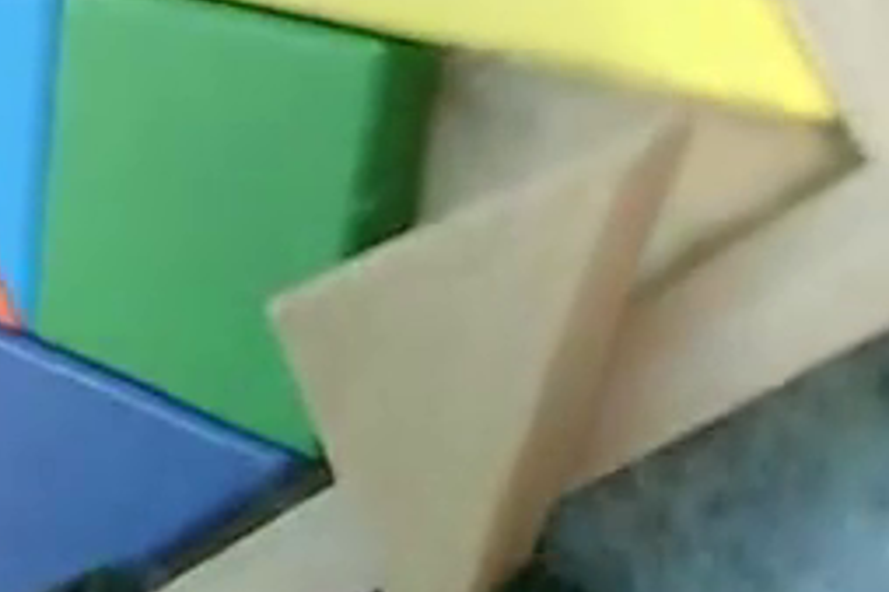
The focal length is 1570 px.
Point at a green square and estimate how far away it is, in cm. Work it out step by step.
Location: (236, 145)
Opposite edges: (176, 398), (259, 11)
Size in the image = √((259 − 176)² + (398 − 11)²) = 396 px
Physical size ≈ 3.5 cm
Depth = focal length × physical size / size in the image = 1570 × 3.5 / 396 = 13.9 cm
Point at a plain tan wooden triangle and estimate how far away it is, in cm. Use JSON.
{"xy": [446, 355], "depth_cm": 11.1}
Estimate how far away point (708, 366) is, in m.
0.111
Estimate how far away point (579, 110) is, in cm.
11.7
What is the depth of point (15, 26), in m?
0.146
